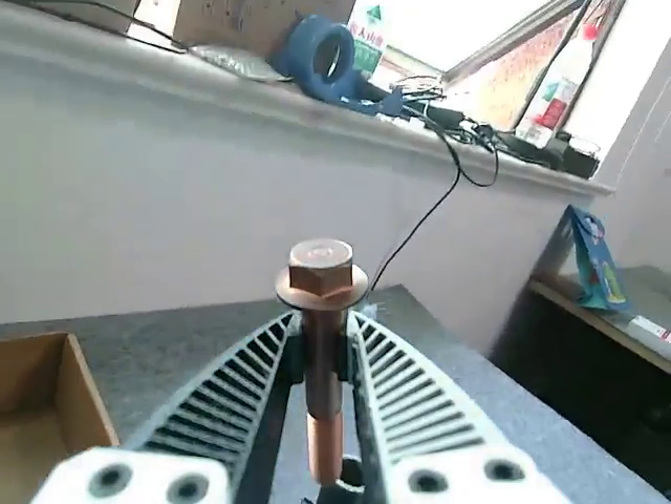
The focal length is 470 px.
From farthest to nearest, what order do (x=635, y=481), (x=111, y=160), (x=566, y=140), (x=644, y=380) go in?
(x=644, y=380) > (x=566, y=140) > (x=635, y=481) > (x=111, y=160)

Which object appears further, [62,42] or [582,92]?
[582,92]

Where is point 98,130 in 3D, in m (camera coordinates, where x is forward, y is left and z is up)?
(0.386, 0.193, 0.098)

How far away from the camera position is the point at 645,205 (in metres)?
1.309

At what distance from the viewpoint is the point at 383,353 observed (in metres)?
0.107

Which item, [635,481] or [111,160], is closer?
[111,160]

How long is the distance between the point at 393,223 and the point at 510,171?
0.257 metres

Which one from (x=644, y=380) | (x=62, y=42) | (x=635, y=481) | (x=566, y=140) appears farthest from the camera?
(x=644, y=380)

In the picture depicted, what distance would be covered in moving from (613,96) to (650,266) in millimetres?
778

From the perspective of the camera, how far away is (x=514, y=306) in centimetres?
112.3

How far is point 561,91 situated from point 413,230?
0.406 metres

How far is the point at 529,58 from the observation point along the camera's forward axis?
1.210 metres

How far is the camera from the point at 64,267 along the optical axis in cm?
42.6

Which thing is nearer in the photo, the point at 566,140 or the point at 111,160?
the point at 111,160

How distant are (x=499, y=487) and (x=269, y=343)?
6.3 centimetres

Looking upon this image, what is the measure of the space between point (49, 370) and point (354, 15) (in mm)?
467

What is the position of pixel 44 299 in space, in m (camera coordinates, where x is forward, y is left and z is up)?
(0.429, 0.263, -0.044)

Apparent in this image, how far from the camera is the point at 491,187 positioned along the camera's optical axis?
2.634 feet

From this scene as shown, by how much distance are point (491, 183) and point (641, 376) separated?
28.06 inches

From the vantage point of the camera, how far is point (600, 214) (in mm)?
1161

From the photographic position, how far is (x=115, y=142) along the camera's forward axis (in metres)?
0.399

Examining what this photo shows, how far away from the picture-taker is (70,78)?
356 mm

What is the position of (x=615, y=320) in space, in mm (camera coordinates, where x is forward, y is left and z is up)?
(1035, -613, -151)
